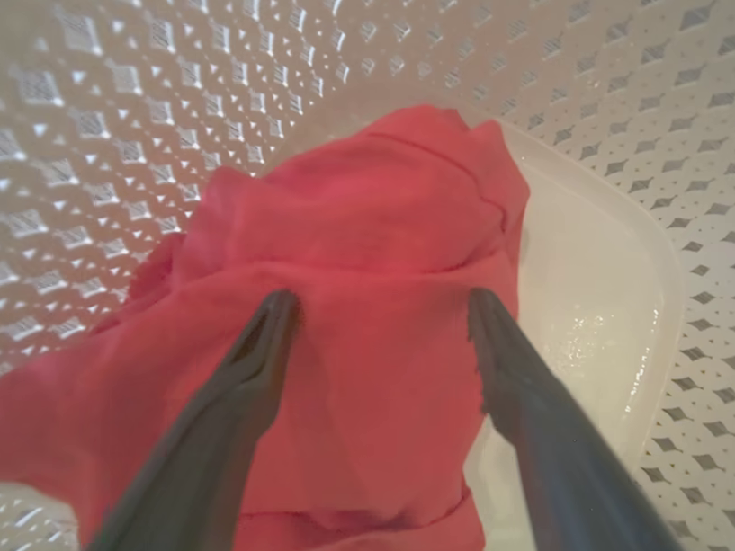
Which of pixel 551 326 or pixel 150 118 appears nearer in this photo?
pixel 150 118

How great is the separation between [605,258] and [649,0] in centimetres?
11.1

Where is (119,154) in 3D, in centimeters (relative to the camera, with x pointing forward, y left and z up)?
(10.1, 5.6, 2.7)

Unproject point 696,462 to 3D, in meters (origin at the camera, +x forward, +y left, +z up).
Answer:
(0.148, -0.115, -0.066)

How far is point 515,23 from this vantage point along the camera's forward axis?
0.341 ft

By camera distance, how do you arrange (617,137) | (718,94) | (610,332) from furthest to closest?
(610,332) > (617,137) > (718,94)

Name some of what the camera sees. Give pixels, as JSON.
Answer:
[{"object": "clothing", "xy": [363, 199]}]

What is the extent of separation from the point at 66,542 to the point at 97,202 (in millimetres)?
122

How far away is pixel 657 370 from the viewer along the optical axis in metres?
0.172

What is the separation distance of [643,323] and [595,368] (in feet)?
0.090

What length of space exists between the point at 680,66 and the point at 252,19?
0.327ft

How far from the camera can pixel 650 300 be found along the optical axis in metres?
0.172

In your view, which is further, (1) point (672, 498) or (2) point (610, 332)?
(2) point (610, 332)

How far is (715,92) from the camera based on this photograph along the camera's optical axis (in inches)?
3.76

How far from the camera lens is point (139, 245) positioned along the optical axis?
12.4 centimetres

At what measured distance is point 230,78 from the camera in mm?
110

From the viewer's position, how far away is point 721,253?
134 millimetres

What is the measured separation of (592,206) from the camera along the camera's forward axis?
0.522ft
